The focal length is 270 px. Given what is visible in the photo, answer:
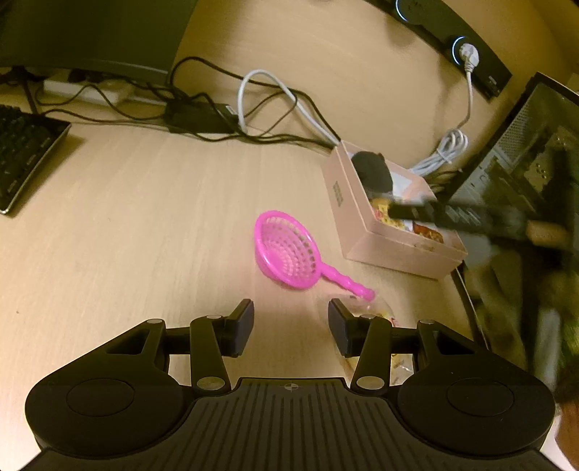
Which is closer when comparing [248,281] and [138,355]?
[138,355]

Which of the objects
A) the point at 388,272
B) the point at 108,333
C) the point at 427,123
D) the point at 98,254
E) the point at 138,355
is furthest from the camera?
the point at 427,123

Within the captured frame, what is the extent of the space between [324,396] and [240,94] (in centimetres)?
37.3

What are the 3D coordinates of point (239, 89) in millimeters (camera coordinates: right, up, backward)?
(-73, 210, -331)

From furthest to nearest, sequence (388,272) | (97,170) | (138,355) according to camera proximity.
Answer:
(388,272) > (97,170) > (138,355)

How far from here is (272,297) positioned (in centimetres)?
25.2

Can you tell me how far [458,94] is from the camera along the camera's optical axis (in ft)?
1.320

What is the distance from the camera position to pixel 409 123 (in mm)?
455

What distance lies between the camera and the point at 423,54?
35.4cm

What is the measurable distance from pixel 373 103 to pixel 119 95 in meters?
0.428

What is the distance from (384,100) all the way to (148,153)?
0.395 m

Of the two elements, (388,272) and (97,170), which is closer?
(97,170)

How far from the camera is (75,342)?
14.2cm

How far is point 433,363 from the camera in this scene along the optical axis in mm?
64

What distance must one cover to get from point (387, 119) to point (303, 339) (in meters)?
0.416

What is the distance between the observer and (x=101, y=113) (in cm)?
30.3

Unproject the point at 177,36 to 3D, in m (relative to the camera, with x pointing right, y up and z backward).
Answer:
(-0.127, 0.226, -0.218)

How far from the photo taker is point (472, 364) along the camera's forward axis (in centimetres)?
6.0

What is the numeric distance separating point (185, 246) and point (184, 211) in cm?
4.6

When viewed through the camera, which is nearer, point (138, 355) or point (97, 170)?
point (138, 355)

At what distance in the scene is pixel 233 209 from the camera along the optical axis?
0.305 m

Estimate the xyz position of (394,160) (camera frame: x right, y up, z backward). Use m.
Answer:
(0.208, 0.167, -0.516)

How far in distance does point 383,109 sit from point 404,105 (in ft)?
0.142
